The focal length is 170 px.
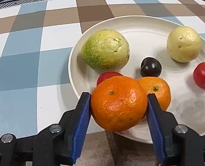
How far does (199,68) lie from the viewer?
0.17m

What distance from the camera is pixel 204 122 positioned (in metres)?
0.15

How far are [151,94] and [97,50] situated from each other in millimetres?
73

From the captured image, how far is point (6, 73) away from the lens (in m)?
0.20

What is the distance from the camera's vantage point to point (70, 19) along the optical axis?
0.28 meters

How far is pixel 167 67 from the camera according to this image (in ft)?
0.67

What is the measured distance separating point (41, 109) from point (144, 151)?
0.365ft

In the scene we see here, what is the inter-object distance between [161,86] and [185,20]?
0.762 ft

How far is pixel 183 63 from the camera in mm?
208

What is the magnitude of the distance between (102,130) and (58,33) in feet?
0.57

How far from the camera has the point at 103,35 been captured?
16.4cm

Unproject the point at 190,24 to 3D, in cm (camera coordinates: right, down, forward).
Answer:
(17.8, -11.5, 28.6)

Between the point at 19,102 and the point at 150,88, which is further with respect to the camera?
the point at 19,102

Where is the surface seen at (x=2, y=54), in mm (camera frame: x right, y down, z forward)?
(-154, -36, 217)

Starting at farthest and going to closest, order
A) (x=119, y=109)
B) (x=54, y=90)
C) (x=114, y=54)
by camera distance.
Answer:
(x=54, y=90) > (x=114, y=54) > (x=119, y=109)

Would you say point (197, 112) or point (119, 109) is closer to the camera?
point (119, 109)

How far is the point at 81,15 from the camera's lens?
289mm
